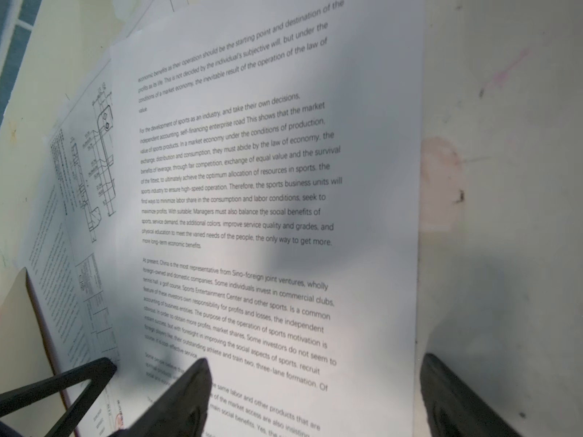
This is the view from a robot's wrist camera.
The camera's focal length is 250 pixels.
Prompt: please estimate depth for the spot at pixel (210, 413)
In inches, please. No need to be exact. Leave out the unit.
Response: 6

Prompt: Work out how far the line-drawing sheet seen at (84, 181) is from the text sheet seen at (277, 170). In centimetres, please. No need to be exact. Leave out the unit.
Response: 20

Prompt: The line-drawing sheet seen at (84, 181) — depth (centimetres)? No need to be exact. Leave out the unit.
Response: 22

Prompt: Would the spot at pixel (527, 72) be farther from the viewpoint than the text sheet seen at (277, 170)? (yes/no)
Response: No

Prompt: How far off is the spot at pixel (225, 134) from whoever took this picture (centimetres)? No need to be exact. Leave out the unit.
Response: 14

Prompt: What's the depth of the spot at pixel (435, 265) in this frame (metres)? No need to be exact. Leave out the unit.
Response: 0.09

